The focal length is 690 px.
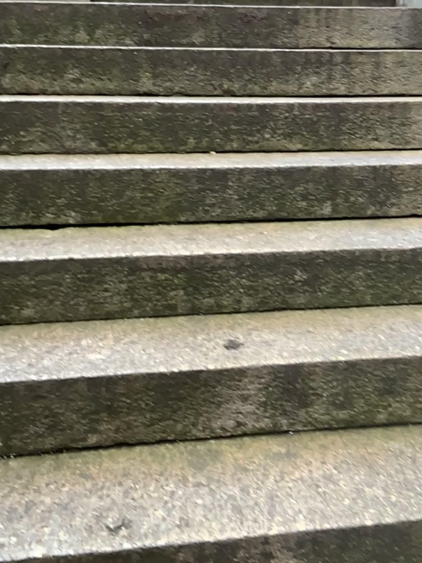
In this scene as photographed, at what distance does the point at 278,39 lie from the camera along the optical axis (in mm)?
2699

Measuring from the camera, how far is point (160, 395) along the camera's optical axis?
4.73ft

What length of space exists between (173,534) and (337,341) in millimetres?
586

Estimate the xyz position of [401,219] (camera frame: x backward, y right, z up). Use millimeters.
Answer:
(-2030, 570, 186)

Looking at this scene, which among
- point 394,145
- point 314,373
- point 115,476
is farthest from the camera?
point 394,145

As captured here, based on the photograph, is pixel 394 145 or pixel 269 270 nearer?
pixel 269 270

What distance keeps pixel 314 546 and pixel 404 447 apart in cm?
35

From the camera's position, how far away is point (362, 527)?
1205mm

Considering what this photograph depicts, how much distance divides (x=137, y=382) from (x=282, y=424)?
12.7 inches

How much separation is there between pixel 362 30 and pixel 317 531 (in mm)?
2231

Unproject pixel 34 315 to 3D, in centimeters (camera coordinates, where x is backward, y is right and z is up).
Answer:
(-166, -42, -8)

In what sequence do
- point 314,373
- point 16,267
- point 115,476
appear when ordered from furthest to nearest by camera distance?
point 16,267 → point 314,373 → point 115,476

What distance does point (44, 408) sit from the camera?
1.41 metres

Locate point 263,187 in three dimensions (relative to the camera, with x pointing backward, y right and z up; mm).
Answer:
(-1977, 151, 273)

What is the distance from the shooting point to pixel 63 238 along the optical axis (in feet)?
5.97

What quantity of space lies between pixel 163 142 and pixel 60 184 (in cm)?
38

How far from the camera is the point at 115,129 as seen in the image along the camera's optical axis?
217cm

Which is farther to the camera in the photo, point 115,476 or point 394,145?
point 394,145

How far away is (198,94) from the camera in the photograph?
231 cm

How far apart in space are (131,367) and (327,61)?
1.62m

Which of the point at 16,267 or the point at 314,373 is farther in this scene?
the point at 16,267

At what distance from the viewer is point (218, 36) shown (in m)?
2.70

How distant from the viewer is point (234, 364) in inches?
57.9
